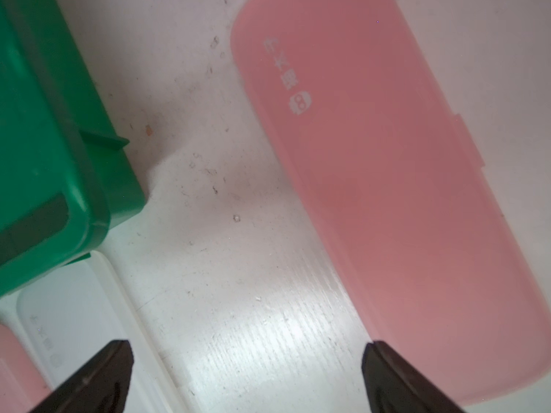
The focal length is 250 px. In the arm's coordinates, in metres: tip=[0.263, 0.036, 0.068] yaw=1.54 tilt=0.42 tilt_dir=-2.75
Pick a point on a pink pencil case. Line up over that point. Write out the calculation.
Pink pencil case: pixel (388, 194)
Where the gripper would land: (274, 293)
Offset right in the picture ~ 0.064 m
Offset up in the picture ~ 0.059 m
Picture right, in the arm's axes = (cos(yaw), sin(yaw)) = (cos(1.54), sin(1.54)) = (0.031, 1.000)
Picture up, in the arm's axes = (-sin(yaw), cos(yaw)) = (-1.000, 0.031)
Move = offset right * picture right + offset up * picture up = 0.064 * (0.031, 1.000) + 0.059 * (-1.000, 0.031) = (-0.057, 0.066) m
New position = tip + move = (0.263, 0.036) + (-0.057, 0.066) = (0.206, 0.102) m
Length of the move = sqrt((-0.057)**2 + 0.066**2) = 0.087 m
Lined up already (within 0.02 m)? 0.087 >= 0.02, so no
